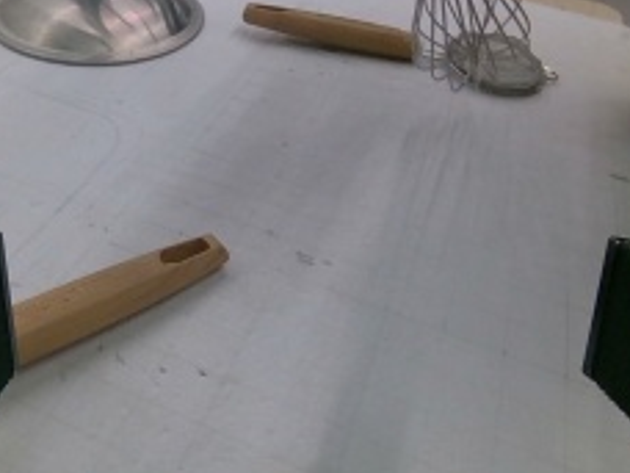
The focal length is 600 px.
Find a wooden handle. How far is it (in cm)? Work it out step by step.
Position in the image: (114, 291)
Edges: (105, 270), (128, 320)
Size in pixels = sqrt((128 - 105)**2 + (320 - 270)**2) = 55 px
True size ~ 2.1 cm
Distance = focal length * true size / size in pixels = 600 * 2.1 / 55 = 22.9 cm
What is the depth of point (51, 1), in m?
0.41
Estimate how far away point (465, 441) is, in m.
0.21
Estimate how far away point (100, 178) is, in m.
0.29
